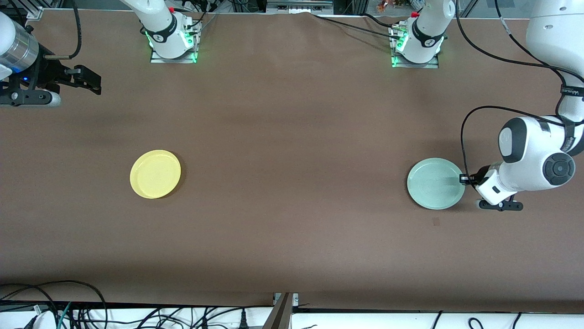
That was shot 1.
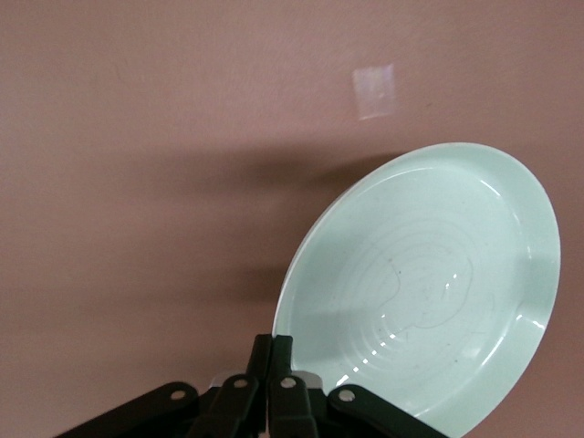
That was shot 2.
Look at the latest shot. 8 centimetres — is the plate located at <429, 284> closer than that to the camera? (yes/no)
no
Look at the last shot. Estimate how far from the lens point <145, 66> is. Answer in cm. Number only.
21.5
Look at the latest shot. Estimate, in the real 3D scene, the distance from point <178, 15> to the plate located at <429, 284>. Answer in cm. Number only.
21.1
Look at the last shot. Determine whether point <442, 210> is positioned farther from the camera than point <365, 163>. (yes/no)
no
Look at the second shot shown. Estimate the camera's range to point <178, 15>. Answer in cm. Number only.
20.7
